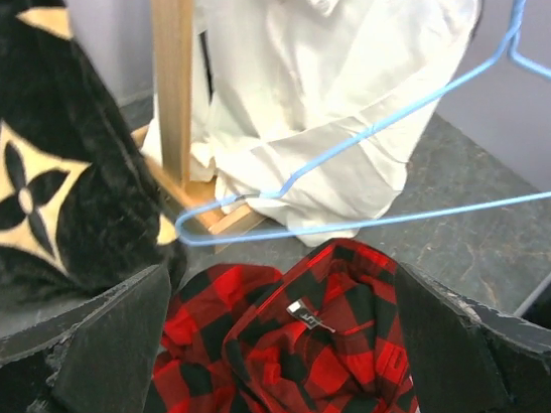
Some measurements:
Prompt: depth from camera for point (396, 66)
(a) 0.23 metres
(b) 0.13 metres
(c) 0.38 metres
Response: c

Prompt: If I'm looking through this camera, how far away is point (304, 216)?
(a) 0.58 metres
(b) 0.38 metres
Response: a

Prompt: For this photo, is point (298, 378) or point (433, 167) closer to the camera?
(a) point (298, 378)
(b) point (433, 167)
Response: a

